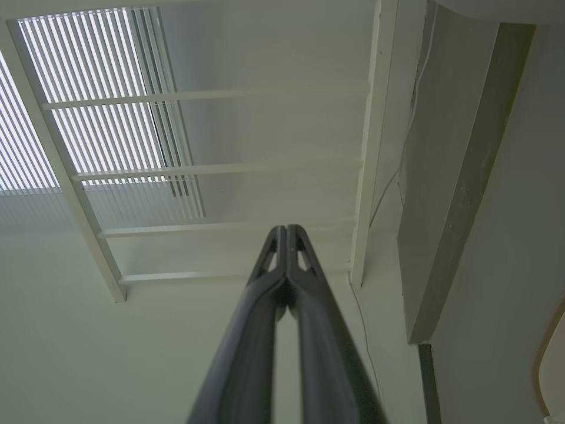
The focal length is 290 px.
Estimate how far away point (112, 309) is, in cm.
101.2
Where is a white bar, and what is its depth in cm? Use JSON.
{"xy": [255, 166], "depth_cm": 76.8}
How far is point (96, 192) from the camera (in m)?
1.034
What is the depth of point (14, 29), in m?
0.594
